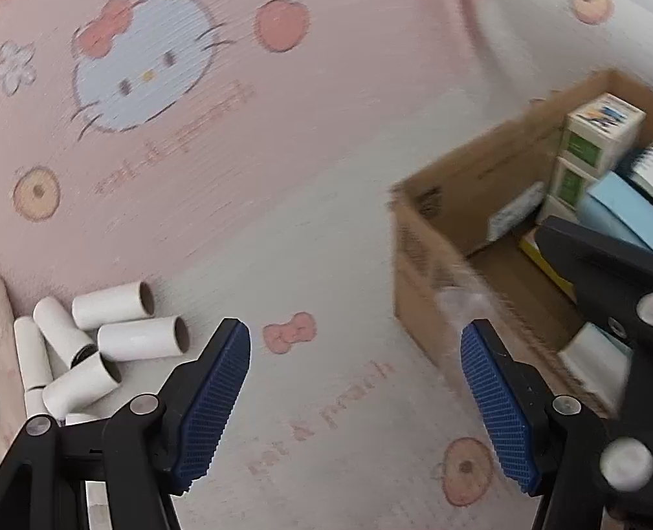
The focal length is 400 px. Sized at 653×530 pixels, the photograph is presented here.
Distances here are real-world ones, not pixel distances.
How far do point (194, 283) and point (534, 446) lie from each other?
453 millimetres

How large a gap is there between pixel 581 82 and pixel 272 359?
1.376 ft

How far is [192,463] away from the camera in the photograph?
0.08 metres

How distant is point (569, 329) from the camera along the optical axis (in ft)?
1.17

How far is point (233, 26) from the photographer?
399mm

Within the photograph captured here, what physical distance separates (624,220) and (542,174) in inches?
3.97

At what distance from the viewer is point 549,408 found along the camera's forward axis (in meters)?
0.07

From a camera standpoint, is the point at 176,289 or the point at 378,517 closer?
the point at 378,517

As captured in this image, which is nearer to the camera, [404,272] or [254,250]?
[404,272]

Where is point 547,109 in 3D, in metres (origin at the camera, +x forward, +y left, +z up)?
(0.287, -0.191, 0.133)

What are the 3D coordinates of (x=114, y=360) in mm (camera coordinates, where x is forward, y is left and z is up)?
(409, 248, -115)

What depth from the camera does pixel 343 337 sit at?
16.25 inches

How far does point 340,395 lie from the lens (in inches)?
15.03

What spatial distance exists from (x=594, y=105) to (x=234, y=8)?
412 millimetres

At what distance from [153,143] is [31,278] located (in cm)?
26.0

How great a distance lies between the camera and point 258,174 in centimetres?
49.9

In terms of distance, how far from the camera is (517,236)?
1.364 ft

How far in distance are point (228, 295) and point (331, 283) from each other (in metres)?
0.12

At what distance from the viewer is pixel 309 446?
0.36 m

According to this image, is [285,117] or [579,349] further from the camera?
[285,117]

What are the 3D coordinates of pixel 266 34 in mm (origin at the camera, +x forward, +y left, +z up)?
(420, 78, 275)
